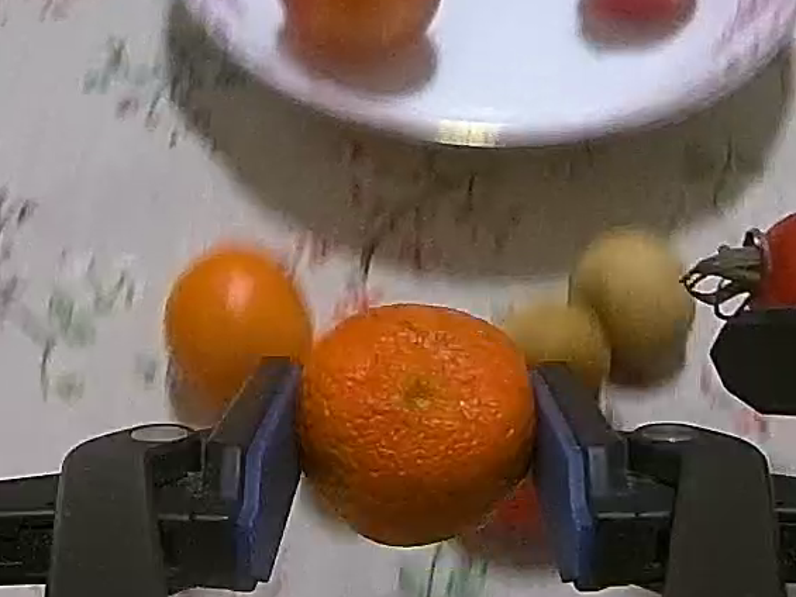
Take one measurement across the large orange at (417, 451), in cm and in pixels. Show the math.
Physical size ≈ 3.3 cm
Opposite edges: (417, 304), (417, 547)
Size in the image = 547 - 304 = 243 px
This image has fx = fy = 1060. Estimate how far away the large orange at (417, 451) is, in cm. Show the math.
Distance = focal length * physical size / size in the image = 1060 * 3.3 / 243 = 14.4 cm
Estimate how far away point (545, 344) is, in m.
0.209
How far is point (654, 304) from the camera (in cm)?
21.6
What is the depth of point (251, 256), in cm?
21.5
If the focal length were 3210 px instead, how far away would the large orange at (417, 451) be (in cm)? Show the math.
Distance = focal length * physical size / size in the image = 3210 * 3.3 / 243 = 43.6 cm
